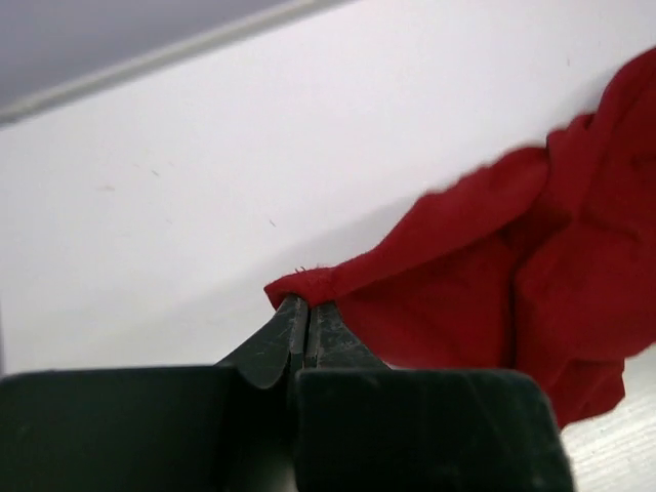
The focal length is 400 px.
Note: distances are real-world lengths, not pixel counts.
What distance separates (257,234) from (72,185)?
218 millimetres

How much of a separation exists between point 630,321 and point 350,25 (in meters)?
0.42

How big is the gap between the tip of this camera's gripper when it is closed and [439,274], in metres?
0.22

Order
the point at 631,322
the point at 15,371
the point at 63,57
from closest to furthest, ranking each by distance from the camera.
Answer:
the point at 631,322, the point at 15,371, the point at 63,57

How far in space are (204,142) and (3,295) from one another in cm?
24.9

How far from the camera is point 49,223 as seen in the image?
1.357 ft

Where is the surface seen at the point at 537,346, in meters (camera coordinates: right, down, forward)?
(0.158, 0.073, 0.304)

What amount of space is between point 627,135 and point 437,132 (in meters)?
0.17

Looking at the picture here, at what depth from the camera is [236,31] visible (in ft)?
1.59

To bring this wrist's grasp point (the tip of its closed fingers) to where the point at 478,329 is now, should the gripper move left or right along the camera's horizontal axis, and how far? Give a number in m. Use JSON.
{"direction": "right", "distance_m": 0.125}

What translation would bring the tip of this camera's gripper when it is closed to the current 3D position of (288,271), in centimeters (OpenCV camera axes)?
(-3.4, 0.2, 22.6)

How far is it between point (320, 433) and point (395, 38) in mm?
508

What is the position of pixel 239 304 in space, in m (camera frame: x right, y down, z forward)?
(-0.084, 0.049, 0.368)

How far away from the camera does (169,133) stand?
17.32 inches

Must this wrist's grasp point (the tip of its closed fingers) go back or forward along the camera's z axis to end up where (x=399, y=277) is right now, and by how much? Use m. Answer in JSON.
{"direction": "forward", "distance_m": 0.185}

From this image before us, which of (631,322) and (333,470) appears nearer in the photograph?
(333,470)

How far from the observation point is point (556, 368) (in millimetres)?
296

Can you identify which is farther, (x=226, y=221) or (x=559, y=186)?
(x=226, y=221)

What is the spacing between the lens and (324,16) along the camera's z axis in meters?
0.48

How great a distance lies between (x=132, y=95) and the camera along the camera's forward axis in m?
0.46

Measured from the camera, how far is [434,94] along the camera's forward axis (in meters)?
0.43

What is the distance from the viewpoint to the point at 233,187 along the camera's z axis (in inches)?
16.17

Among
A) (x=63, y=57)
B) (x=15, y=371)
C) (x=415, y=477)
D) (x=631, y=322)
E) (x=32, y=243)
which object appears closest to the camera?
(x=415, y=477)

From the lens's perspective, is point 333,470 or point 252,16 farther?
point 252,16

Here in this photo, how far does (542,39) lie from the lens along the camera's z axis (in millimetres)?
443

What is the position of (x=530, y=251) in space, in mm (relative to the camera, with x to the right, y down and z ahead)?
(173, 0, 346)

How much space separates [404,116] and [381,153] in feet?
0.17
